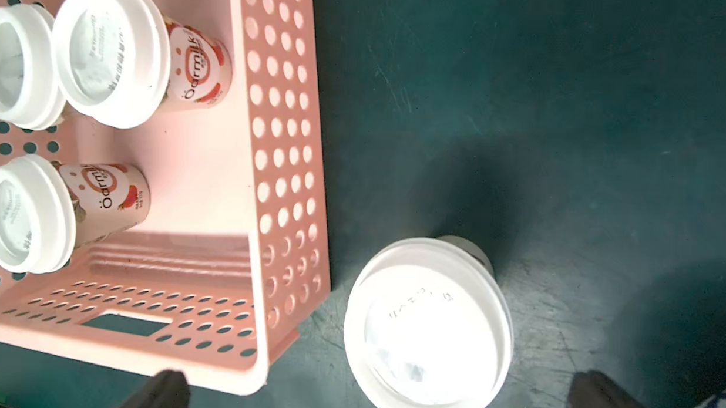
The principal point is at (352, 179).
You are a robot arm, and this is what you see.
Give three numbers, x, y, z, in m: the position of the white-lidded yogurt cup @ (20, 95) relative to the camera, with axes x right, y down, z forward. (-0.222, -0.046, 0.252)
